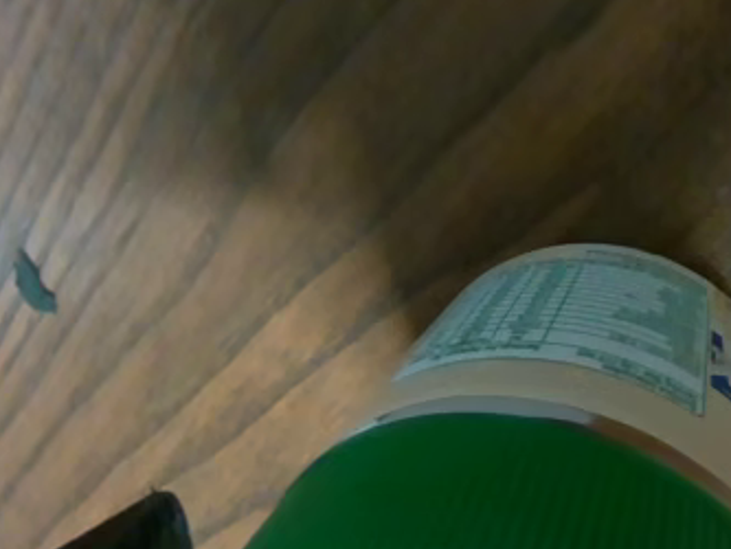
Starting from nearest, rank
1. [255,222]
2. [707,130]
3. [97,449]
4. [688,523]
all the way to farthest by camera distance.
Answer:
[688,523] → [707,130] → [255,222] → [97,449]

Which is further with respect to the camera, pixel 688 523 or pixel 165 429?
pixel 165 429

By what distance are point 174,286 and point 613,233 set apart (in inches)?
3.85

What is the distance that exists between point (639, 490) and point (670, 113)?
7.2cm

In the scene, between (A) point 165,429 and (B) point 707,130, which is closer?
(B) point 707,130

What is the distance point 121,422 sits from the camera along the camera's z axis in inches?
7.50

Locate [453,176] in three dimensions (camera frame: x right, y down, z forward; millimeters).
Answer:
(16, -18, 129)

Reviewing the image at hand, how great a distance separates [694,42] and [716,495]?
0.073 meters

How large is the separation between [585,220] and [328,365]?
0.213ft

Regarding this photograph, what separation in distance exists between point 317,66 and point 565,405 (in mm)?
88

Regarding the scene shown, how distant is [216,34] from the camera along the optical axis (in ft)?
0.464

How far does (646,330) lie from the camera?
8.5cm

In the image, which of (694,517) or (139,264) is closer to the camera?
(694,517)

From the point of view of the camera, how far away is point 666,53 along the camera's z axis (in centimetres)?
10.6

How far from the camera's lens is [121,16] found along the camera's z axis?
15.0 centimetres

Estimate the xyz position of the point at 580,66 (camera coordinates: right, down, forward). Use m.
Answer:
(0.035, -0.034, 0.113)

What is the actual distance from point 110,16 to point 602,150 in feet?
0.327

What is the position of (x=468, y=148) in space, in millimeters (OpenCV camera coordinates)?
(19, -22, 126)

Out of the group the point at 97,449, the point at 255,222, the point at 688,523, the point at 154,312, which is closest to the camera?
the point at 688,523

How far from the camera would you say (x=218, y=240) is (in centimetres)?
15.8

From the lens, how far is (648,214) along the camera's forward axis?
0.115 meters

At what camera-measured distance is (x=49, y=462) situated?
0.685ft

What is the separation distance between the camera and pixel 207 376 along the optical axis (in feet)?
0.565
